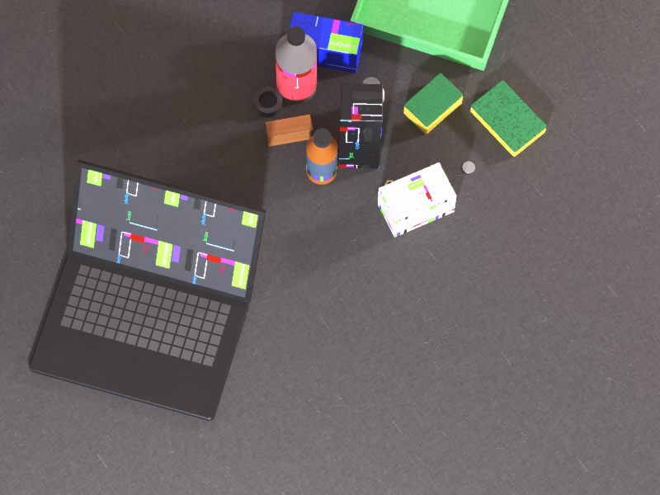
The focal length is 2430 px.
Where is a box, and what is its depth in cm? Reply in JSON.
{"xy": [360, 125], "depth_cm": 398.1}
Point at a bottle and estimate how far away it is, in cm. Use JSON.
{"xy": [322, 157], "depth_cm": 404.0}
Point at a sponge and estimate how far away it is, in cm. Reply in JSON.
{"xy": [433, 103], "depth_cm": 415.7}
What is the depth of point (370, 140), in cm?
403.8
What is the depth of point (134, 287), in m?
4.060
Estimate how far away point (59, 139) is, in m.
4.167
